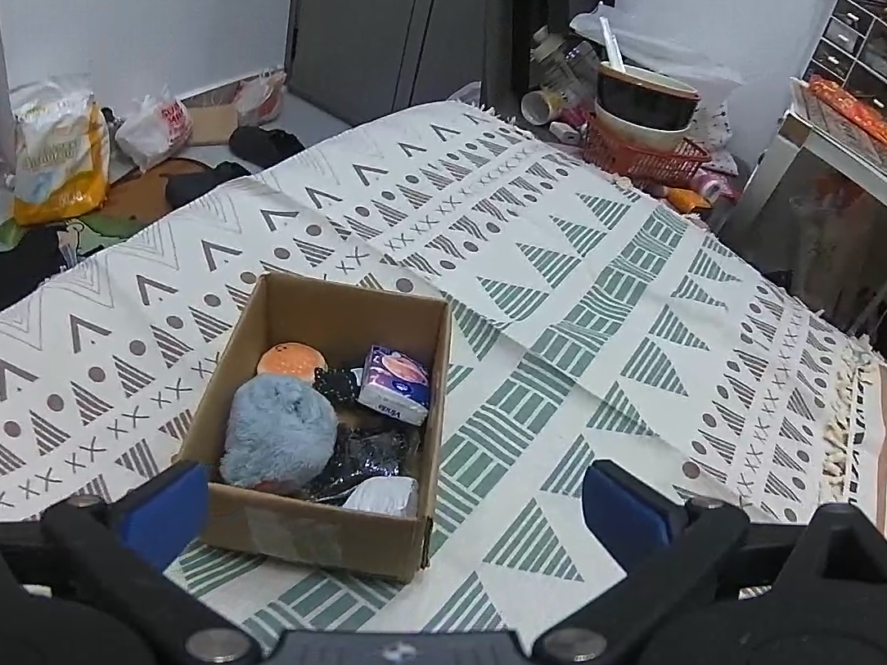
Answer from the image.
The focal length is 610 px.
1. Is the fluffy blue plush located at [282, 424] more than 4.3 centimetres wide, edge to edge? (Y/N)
Y
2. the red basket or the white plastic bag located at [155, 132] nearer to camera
The red basket
